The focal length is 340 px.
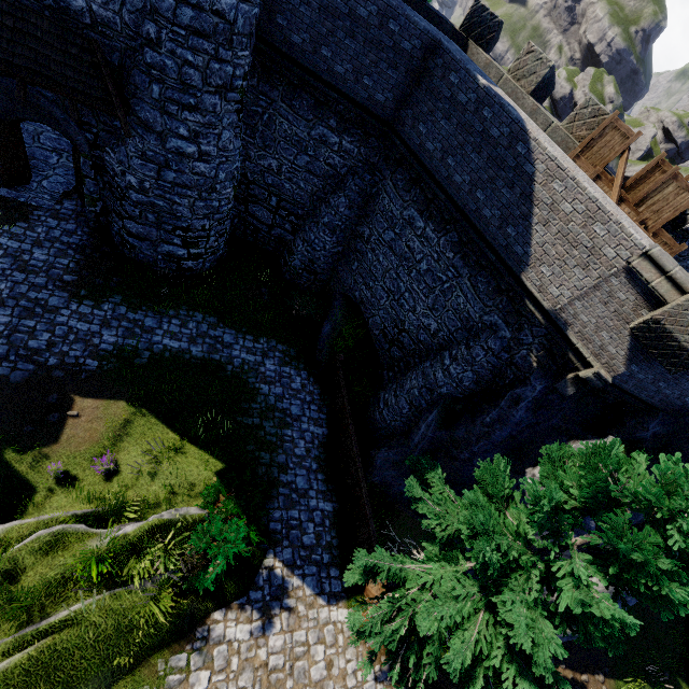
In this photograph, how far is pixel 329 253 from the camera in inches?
611

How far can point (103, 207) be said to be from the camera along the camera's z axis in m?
13.1

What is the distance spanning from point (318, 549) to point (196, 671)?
3868mm

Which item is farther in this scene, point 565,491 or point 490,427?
point 490,427

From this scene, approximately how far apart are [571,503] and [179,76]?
46.0ft

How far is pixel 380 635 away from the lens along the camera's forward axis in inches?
279

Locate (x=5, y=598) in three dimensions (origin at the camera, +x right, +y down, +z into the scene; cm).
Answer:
(-590, 442, 601)

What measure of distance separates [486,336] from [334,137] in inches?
365

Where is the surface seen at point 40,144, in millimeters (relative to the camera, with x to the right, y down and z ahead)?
(-12711, -8347, 14398)

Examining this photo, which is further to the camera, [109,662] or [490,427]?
[490,427]

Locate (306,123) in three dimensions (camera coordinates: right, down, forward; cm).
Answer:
(-142, -824, 1283)

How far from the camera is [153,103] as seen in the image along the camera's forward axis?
32.5 feet

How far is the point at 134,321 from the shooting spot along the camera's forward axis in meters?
12.3

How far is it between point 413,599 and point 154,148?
46.8 ft

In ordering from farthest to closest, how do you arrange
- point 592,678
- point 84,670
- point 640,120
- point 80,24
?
point 640,120 → point 592,678 → point 80,24 → point 84,670

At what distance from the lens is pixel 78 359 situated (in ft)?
35.5

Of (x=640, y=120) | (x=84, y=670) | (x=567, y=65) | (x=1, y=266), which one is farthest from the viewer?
(x=567, y=65)

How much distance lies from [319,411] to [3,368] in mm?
9780

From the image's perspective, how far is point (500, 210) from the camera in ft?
33.0

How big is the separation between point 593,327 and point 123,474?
13.3 m

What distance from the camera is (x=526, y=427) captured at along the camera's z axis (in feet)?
36.7

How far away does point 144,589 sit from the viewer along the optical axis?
22.3ft

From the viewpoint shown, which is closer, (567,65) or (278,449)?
(278,449)
